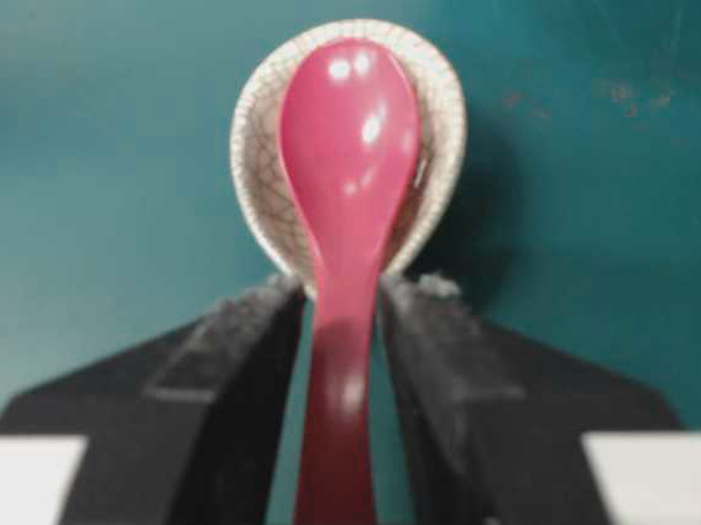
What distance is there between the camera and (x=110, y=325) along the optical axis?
0.229 metres

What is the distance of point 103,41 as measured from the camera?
0.953ft

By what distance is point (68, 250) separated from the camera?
24.5cm

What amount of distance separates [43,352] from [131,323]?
1.02 inches

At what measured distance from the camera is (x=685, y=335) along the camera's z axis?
206mm

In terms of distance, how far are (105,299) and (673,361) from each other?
0.514 ft

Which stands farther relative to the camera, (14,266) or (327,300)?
(14,266)

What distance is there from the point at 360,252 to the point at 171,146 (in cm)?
9.3

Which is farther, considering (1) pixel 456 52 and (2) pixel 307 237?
(1) pixel 456 52

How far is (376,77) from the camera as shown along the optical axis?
0.228m

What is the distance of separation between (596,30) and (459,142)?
0.084 m

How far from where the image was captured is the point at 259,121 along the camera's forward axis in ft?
0.754

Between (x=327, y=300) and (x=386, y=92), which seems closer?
(x=327, y=300)

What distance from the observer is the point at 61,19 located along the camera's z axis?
300mm

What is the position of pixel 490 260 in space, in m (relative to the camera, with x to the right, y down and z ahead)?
(0.039, -0.001, 0.224)

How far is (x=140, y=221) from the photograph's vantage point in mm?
247

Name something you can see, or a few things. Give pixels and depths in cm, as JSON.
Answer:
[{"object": "spoon", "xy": [348, 206], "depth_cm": 21.3}, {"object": "small crackled cream dish", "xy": [446, 121], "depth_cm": 21.9}]

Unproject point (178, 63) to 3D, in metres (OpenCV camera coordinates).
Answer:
(-0.060, -0.069, 0.280)
